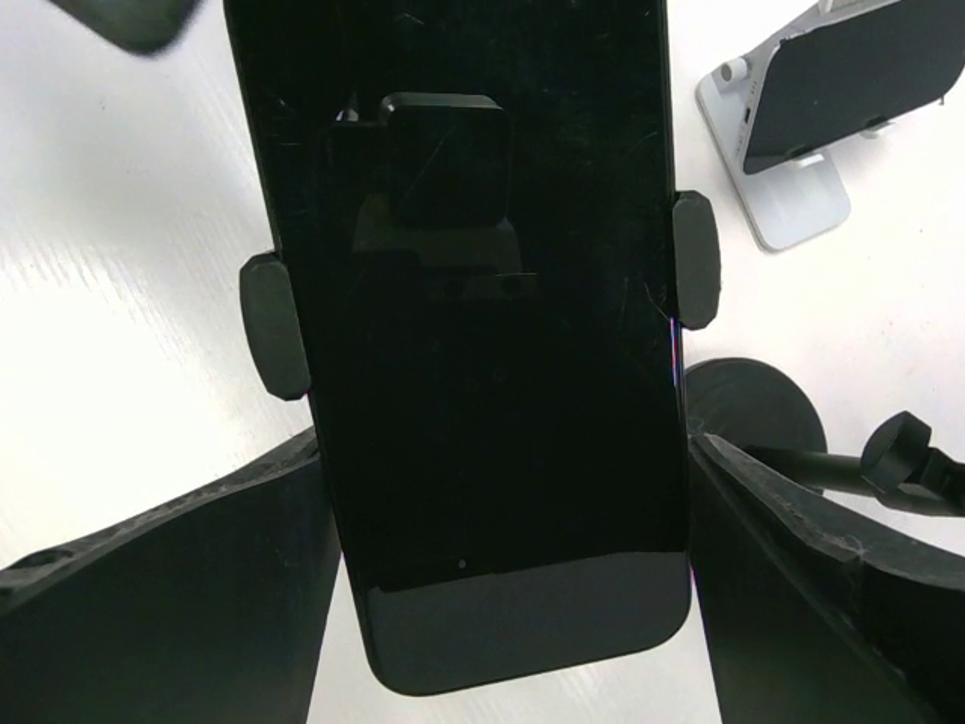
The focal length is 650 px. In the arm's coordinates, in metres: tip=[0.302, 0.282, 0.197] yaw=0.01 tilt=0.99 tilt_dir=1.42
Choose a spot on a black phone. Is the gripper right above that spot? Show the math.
Black phone: pixel (466, 302)
Going straight down, the gripper lands at: (516, 438)
Error right in the image ~ -0.017 m
Error up in the image ~ 0.024 m
Image right, in the arm's axes = (cos(yaw), sin(yaw)) = (cos(0.01), sin(0.01)) = (1.000, 0.010)
Image up, in the arm's axes = (-sin(yaw), cos(yaw)) = (-0.010, 1.000)
Move = error right * image right + error up * image up = -0.017 * (1.000, 0.010) + 0.024 * (-0.010, 1.000) = (-0.017, 0.024) m
Goal = tip + move = (0.302, 0.282) + (-0.017, 0.024) = (0.285, 0.306) m
Distance to move = sqrt((-0.017)**2 + 0.024**2) = 0.029 m
Lined up (within 0.02 m)? 0.029 >= 0.02, so no
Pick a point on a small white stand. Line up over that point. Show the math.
Small white stand: pixel (798, 198)
Going straight down, the gripper lands at: (516, 438)
Error right in the image ~ 0.210 m
Error up in the image ~ 0.136 m
Image right, in the arm's axes = (cos(yaw), sin(yaw)) = (cos(0.01), sin(0.01)) = (1.000, 0.010)
Image up, in the arm's axes = (-sin(yaw), cos(yaw)) = (-0.010, 1.000)
Move = error right * image right + error up * image up = 0.210 * (1.000, 0.010) + 0.136 * (-0.010, 1.000) = (0.209, 0.138) m
Goal = tip + move = (0.302, 0.282) + (0.209, 0.138) = (0.511, 0.420) m
Distance to move = sqrt(0.209**2 + 0.138**2) = 0.250 m
Lined up before moving (within 0.02 m)? 0.250 >= 0.02, so no
